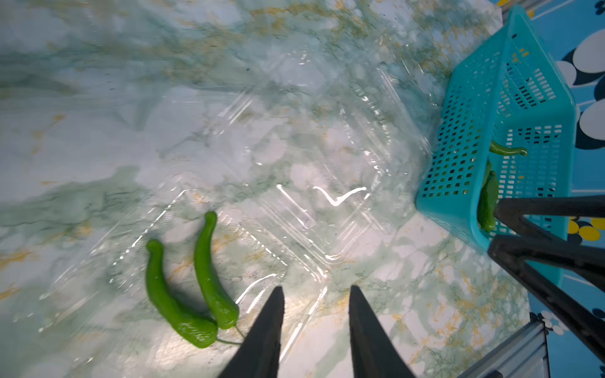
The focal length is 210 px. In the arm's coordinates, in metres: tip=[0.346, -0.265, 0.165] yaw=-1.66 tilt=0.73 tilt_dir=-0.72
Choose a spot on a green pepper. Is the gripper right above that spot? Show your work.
Green pepper: pixel (223, 307)
Going straight down, the gripper lands at: (247, 241)
Offset right in the image: about -0.022 m
Offset up in the image: about -0.054 m
Image right, in the arm's axes = (cos(yaw), sin(yaw)) = (cos(-1.66), sin(-1.66)) = (-0.089, -0.996)
Image up, in the arm's axes = (-sin(yaw), cos(yaw)) = (0.996, -0.089)
Move = offset right * image right + offset up * image up = -0.022 * (-0.089, -0.996) + (-0.054) * (0.996, -0.089) = (-0.052, 0.027) m
Target = tip + move = (0.346, -0.265) + (-0.052, 0.027) = (0.294, -0.238) m
Length of the move = sqrt((-0.052)^2 + 0.027^2) = 0.059 m
Lined up (within 0.02 m)? 0.059 >= 0.02, so no
